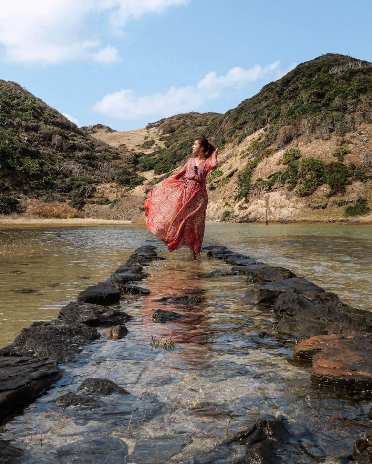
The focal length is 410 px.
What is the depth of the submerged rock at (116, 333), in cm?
407.8
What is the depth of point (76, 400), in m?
2.631
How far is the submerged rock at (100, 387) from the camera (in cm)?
281.1
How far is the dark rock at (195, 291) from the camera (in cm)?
633.2
